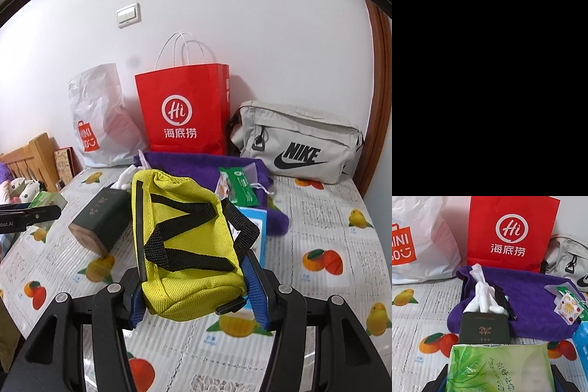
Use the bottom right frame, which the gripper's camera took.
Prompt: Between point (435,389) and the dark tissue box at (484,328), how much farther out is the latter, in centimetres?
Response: ~15.5cm

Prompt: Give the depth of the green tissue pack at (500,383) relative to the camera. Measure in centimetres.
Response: ~8.1cm

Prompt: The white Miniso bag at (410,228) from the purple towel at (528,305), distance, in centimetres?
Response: ~33.4cm

